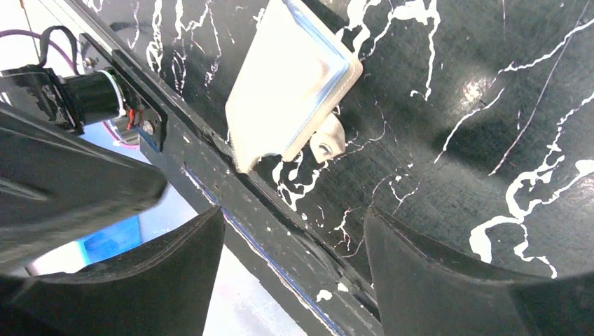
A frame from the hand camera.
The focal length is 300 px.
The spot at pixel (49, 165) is 16.2 centimetres above the table.
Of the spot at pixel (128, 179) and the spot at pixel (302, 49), the spot at pixel (128, 179) is higher.
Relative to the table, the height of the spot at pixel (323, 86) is 2.2 centimetres.
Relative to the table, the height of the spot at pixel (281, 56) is 2.5 centimetres.
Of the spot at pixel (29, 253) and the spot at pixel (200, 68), the spot at pixel (29, 253) is higher.
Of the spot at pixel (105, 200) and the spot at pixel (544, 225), the spot at pixel (544, 225) is lower.
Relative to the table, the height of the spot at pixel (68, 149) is 15.5 centimetres.
